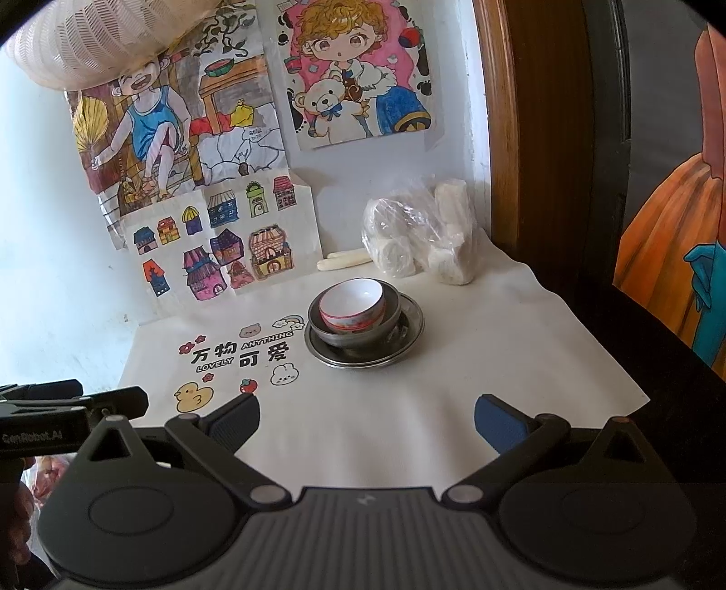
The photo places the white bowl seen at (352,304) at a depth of 0.439 metres.
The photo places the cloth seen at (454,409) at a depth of 0.363 metres.
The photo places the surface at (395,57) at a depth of 0.473 metres.
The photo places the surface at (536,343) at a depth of 0.415 metres.
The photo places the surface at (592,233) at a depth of 0.607 metres.
